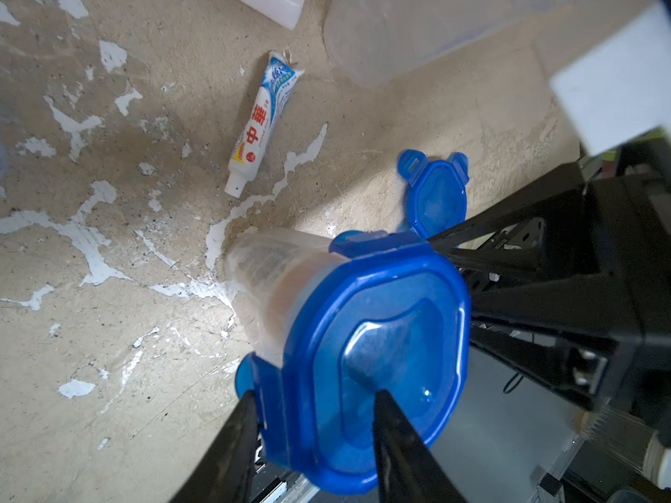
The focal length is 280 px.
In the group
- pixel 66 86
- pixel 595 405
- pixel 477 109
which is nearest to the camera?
pixel 595 405

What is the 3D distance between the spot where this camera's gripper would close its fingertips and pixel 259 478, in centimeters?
21.9

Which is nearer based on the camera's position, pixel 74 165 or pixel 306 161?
pixel 74 165

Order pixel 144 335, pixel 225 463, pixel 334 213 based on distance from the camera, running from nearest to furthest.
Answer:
1. pixel 225 463
2. pixel 144 335
3. pixel 334 213

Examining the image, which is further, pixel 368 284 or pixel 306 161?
pixel 306 161

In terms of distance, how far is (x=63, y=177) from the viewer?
15.0 cm

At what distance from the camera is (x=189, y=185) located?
0.606 ft

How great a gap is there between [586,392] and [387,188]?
196 mm

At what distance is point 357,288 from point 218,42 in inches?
7.46

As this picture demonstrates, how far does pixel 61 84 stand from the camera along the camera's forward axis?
143 mm

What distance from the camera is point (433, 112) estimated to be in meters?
0.291

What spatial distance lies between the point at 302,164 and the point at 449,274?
15.7 centimetres

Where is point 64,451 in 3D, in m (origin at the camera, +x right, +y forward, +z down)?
(-0.175, 0.171, 0.121)

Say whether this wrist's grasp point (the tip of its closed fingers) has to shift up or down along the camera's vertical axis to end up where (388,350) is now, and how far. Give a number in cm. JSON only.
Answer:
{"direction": "up", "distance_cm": 1.8}

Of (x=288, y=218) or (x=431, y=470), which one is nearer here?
(x=431, y=470)

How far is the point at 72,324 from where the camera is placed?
0.163 meters

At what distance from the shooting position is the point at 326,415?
0.286ft

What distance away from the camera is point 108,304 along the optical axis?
17.1 cm

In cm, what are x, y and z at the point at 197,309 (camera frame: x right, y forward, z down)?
(-10.2, 20.0, 3.9)

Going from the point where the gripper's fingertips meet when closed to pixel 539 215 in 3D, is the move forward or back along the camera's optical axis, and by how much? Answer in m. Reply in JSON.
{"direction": "forward", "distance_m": 0.048}

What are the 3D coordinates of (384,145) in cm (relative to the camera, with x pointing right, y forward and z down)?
(4.5, 26.6, -9.2)

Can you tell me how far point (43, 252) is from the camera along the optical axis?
15.0cm

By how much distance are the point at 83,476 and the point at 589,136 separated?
307mm

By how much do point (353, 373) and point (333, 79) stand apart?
216mm

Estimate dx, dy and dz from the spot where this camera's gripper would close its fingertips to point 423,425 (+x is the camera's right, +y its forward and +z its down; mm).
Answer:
(40, 16, 13)

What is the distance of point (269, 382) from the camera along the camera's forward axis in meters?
0.085

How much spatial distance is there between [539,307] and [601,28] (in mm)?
83
